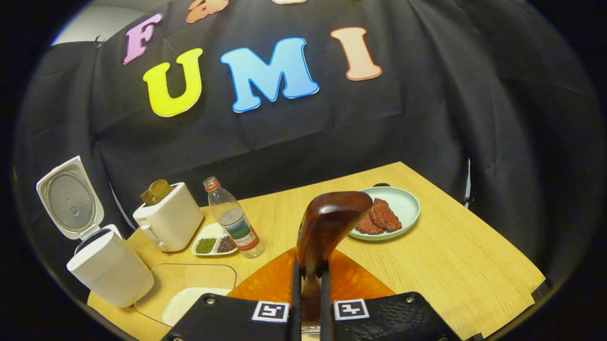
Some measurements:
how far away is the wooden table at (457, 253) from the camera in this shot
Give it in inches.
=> 9.3 in
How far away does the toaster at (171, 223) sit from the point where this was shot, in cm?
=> 43.8 cm
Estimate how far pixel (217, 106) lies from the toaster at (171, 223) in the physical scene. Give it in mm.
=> 509 mm
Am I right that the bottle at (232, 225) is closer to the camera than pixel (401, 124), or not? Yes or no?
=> yes
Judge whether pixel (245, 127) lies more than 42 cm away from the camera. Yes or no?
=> yes
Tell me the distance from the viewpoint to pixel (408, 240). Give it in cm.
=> 32.1 cm
